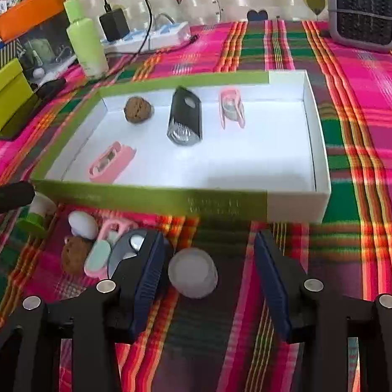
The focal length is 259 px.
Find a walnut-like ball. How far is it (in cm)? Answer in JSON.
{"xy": [138, 109], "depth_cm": 25.9}
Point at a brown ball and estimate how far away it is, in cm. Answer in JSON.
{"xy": [75, 255], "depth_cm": 15.3}
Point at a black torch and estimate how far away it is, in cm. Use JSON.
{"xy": [185, 117], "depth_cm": 22.6}
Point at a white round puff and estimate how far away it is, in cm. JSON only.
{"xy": [193, 273], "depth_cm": 13.9}
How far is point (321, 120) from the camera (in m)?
0.226
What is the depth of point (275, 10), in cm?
47.0
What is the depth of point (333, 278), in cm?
13.2
